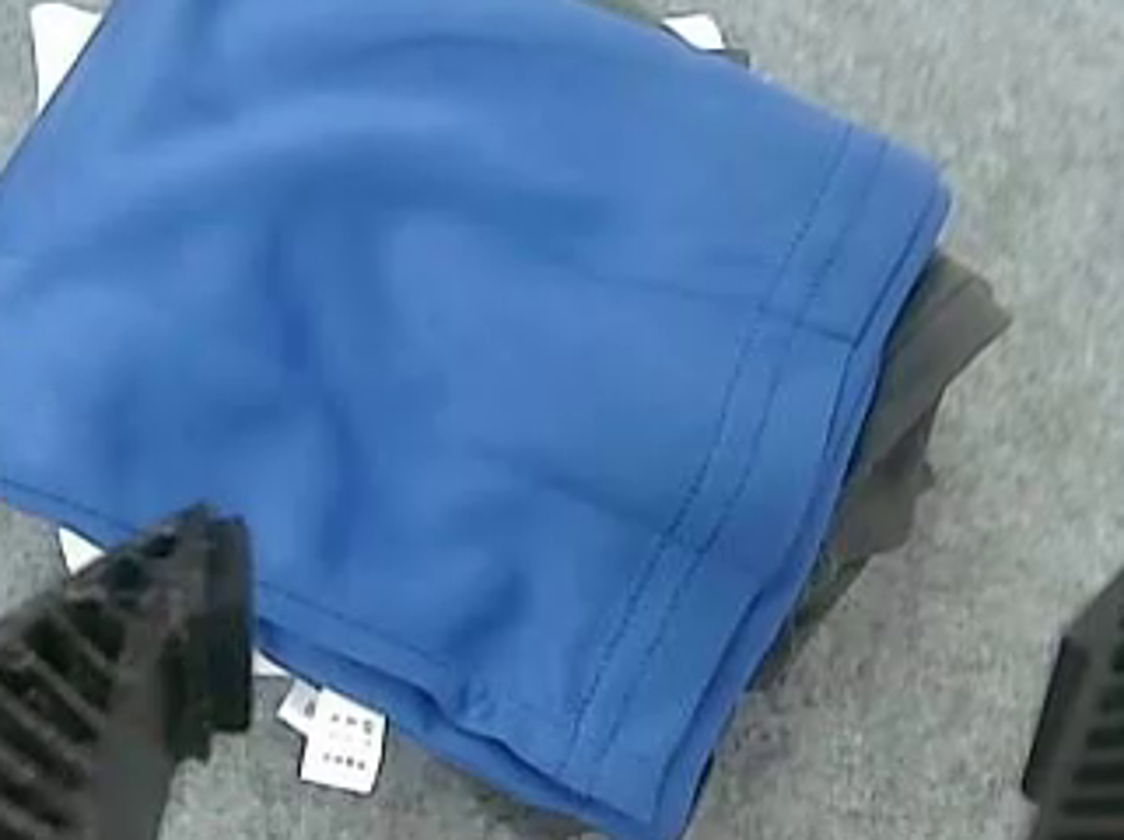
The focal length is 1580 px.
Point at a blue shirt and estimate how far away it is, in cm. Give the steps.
Pixel: (442, 327)
Edges: (24, 134), (829, 529)
Size in the image = √((829 − 24)² + (529 − 134)²) = 897 px
Physical size ≈ 16.3 cm
Depth = focal length × physical size / size in the image = 1580 × 16.3 / 897 = 28.7 cm
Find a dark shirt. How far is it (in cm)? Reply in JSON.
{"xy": [940, 351], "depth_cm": 30.9}
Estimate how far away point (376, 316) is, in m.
0.283
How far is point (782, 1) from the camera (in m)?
0.404
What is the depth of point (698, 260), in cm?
29.5
